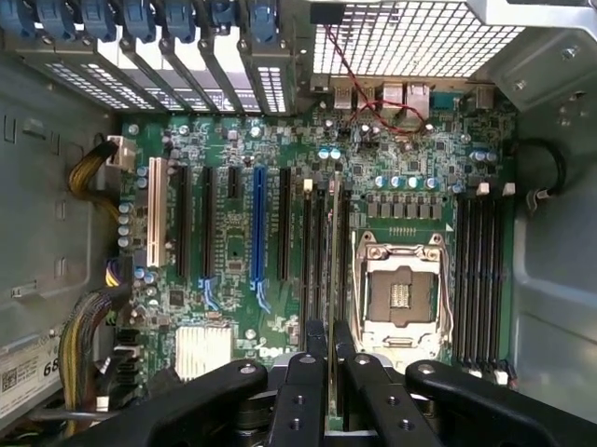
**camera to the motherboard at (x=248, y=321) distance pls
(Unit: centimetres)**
29.9

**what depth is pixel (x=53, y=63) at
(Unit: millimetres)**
202

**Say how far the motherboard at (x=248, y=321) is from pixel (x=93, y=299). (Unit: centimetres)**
11.8

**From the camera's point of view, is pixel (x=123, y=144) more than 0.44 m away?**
Nope

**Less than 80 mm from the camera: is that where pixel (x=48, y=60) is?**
Nope

